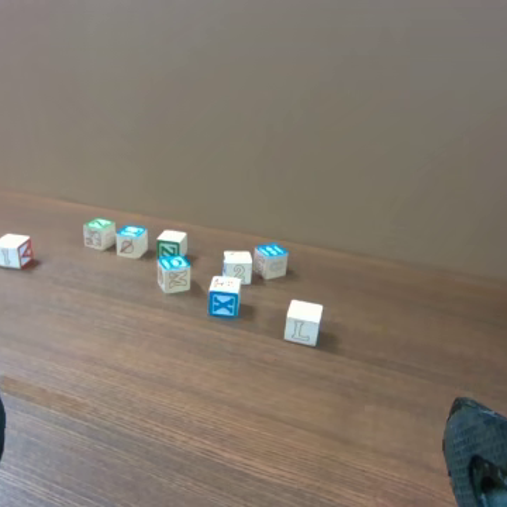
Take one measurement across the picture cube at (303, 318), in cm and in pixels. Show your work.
Physical size ~ 3.7 cm
Endpoints: (299, 342), (306, 303)
Size in the image = sqrt((306 - 299)**2 + (342 - 303)**2) = 40 px
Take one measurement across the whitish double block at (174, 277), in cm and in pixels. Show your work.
Physical size ~ 3.9 cm
Endpoints: (174, 257), (174, 292)
Size in the image = 292 - 257 = 35 px
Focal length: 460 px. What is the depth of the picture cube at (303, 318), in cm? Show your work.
Distance from the camera = focal length * physical size / size in the image = 460 * 3.7 / 40 = 42.5 cm
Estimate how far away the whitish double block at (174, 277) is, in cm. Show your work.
Distance from the camera = focal length * physical size / size in the image = 460 * 3.9 / 35 = 51.3 cm
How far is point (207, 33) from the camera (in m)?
0.572
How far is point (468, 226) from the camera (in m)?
0.559
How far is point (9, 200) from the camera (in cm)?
73.6
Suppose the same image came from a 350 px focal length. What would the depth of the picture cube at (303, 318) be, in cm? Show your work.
Distance from the camera = focal length * physical size / size in the image = 350 * 3.7 / 40 = 32.4 cm
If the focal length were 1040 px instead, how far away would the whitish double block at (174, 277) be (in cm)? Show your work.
Distance from the camera = focal length * physical size / size in the image = 1040 * 3.9 / 35 = 115.9 cm
